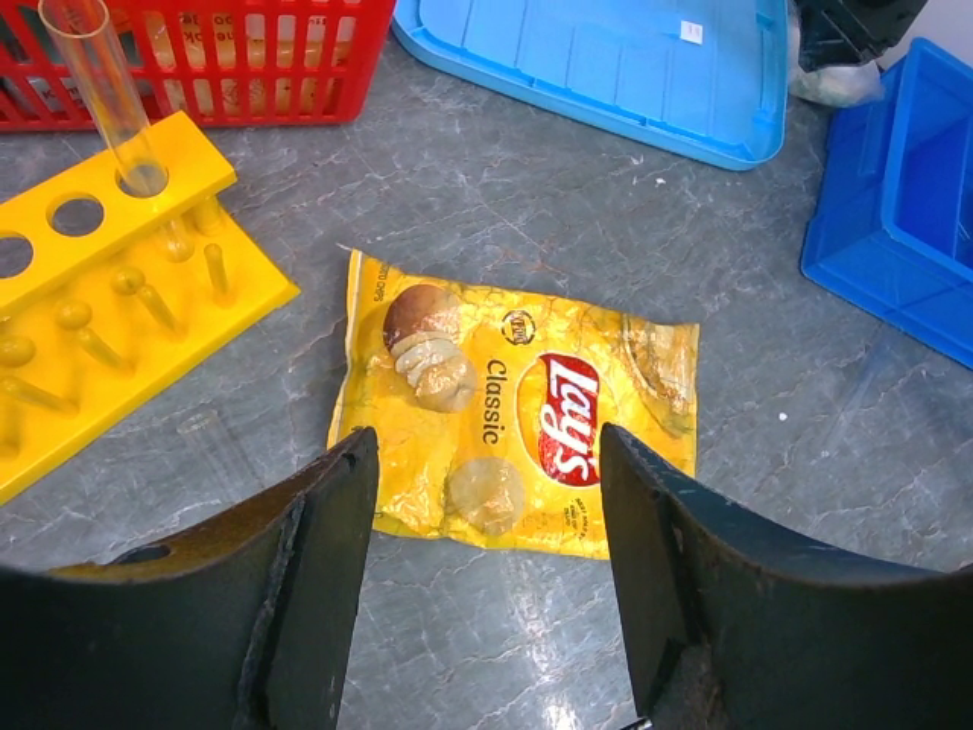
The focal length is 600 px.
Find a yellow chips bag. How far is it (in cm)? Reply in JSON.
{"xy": [488, 388], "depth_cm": 36.4}
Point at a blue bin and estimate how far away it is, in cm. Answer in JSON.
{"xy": [890, 247], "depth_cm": 41.9}
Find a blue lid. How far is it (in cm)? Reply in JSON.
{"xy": [684, 76], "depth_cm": 49.2}
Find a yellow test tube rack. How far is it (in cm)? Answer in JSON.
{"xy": [110, 318], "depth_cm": 32.1}
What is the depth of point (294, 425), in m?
0.347
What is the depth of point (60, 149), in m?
0.347
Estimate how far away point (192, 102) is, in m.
0.337
